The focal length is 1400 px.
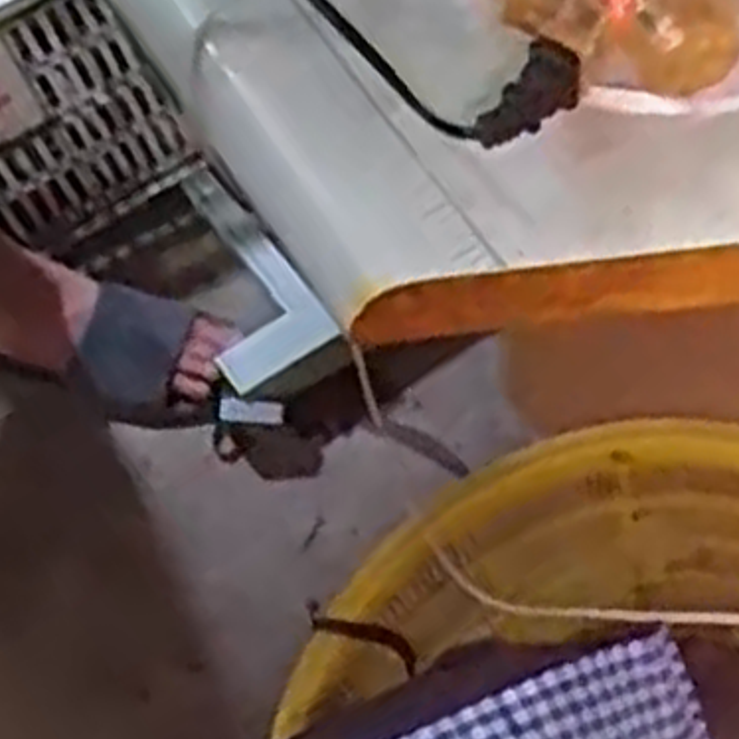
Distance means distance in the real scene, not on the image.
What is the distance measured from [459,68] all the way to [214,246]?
99.6cm

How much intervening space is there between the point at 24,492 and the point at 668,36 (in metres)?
1.257

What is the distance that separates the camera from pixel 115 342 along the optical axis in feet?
4.987

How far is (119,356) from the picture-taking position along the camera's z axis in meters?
1.528

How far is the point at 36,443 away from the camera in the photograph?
157.5cm

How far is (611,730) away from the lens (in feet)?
1.853

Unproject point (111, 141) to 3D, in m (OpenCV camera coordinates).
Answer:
(-0.255, -0.228, 1.423)

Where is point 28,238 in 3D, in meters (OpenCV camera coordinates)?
(-0.342, -0.134, 1.460)

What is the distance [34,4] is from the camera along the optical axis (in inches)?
48.78

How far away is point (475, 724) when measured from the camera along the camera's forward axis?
1.814ft

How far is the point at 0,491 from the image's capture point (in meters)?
1.599

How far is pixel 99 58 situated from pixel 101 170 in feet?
0.508

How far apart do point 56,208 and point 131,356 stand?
17.9cm

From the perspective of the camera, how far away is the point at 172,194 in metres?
1.441

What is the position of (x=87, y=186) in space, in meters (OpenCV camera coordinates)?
(-0.283, -0.186, 1.455)

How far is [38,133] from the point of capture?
1.368 m
